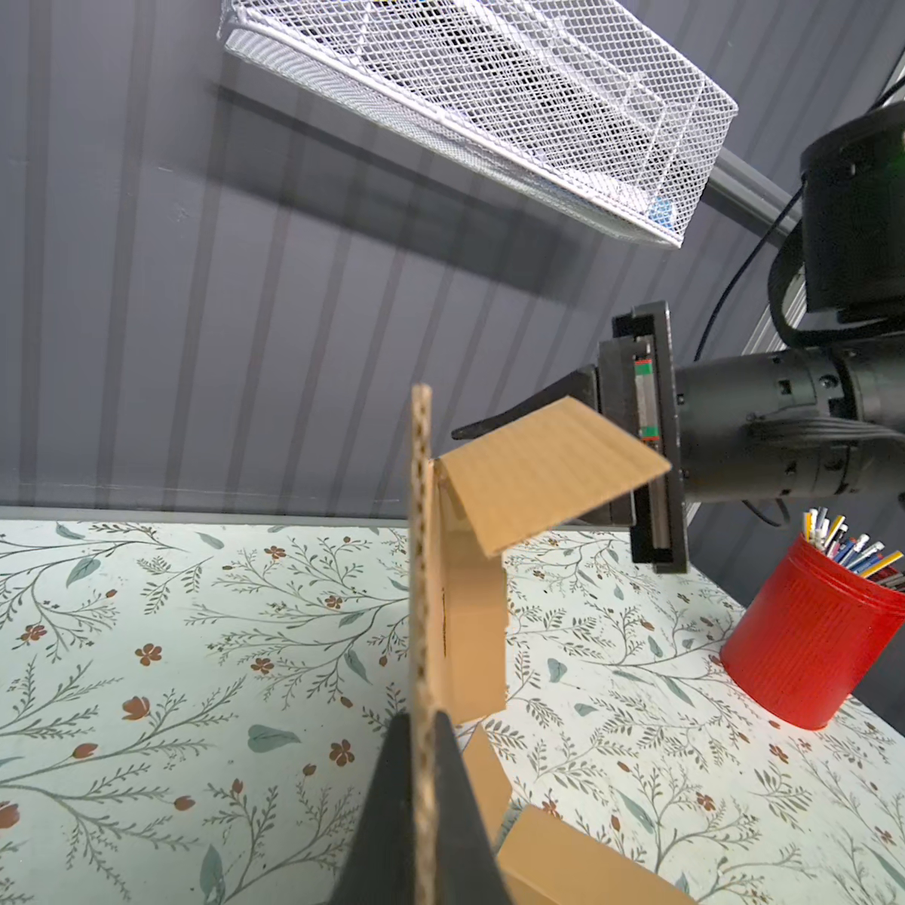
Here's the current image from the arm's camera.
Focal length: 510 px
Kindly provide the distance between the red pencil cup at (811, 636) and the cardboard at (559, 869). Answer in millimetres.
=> ~362 millimetres
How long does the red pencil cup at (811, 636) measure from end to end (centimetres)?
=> ~15.1 centimetres
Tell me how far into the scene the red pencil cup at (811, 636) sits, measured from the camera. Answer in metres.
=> ~0.474 metres
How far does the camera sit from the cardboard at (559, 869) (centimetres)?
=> ~26.6 centimetres
